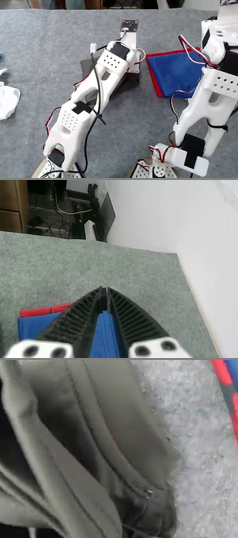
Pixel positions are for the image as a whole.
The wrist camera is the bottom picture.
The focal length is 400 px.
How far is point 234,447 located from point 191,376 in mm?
41

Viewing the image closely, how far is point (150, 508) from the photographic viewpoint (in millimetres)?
170

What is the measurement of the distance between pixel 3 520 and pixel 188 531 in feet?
0.343

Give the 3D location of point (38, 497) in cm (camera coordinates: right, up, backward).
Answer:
(-2.3, -1.4, -11.4)

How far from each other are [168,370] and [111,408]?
0.043 m

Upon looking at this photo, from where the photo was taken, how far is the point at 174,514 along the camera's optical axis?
183mm

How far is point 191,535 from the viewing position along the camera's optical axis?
0.643 ft

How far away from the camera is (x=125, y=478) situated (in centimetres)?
16.3

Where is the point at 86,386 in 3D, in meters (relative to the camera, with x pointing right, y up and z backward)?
(-0.013, 0.025, -0.159)

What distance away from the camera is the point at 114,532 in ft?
0.385

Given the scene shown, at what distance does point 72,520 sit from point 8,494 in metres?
0.022

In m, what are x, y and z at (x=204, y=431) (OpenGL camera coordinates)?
(0.042, 0.009, -0.195)

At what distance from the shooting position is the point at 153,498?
16.9 cm

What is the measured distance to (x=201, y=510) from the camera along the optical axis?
19.7 cm

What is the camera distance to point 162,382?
0.191 m

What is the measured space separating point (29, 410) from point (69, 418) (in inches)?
2.00

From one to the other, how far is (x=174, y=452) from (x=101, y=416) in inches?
1.46

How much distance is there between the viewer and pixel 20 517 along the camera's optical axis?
0.393ft
